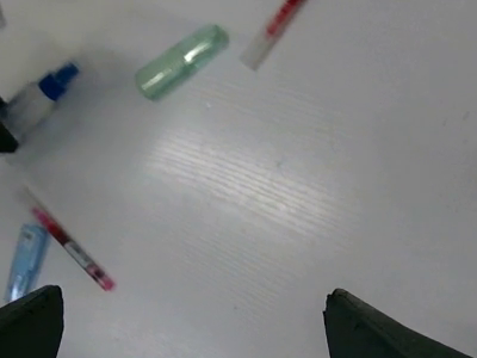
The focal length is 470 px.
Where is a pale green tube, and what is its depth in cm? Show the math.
Pixel: (183, 61)
Opposite edges: (139, 92), (223, 29)
Size in pixels = √((223 − 139)² + (92 − 29)²) = 105 px
True size ≈ 8.9 cm
Depth = focal length × true size ÷ size in pixels = 470 × 8.9 ÷ 105 = 39.8 cm
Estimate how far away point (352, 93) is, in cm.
34.7
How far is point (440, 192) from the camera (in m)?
0.322
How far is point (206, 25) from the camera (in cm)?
38.9
